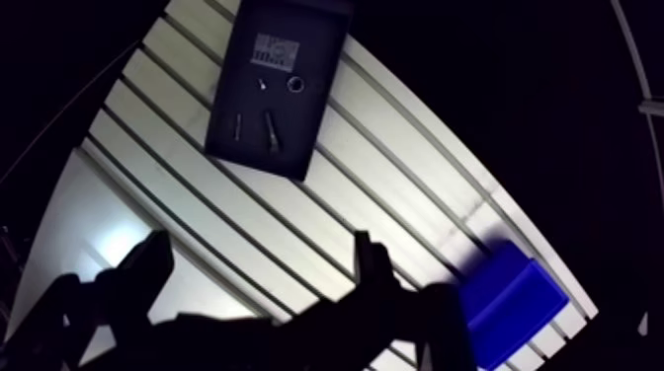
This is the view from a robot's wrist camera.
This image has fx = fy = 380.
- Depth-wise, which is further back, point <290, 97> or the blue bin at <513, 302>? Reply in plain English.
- In this photo, of point <290, 97> and the blue bin at <513, 302>, the more distant one is the blue bin at <513, 302>.
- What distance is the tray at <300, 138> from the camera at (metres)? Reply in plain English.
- The picture puts the tray at <300, 138> at a depth of 0.441 metres.
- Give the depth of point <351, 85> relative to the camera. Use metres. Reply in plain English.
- The estimated depth of point <351, 85> from the camera is 0.428 metres.
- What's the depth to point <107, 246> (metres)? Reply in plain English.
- The distance from the camera to point <107, 246> is 0.487 metres.
